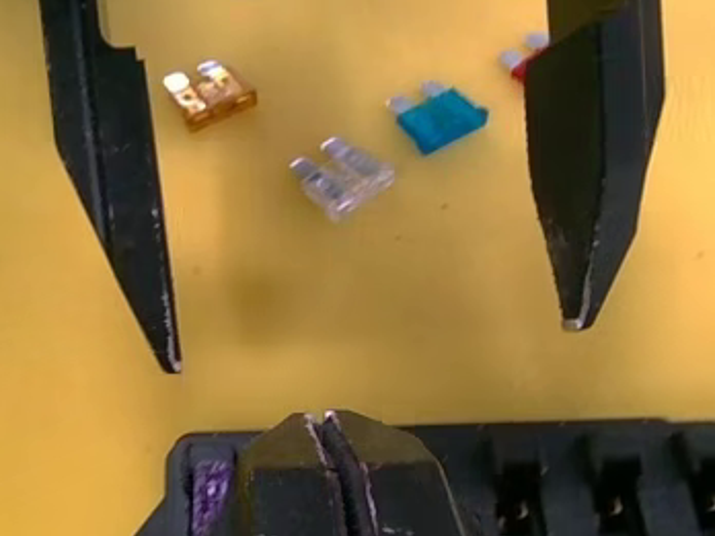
The pale grey fuse located at x=337, y=181 sits 18 centimeters from the camera.
The direct distance between the teal fuse located at x=436, y=120 and the amber fuse located at x=212, y=91 works out to 5 centimeters.
The scene depth at the teal fuse located at x=436, y=120 is 19 centimeters.
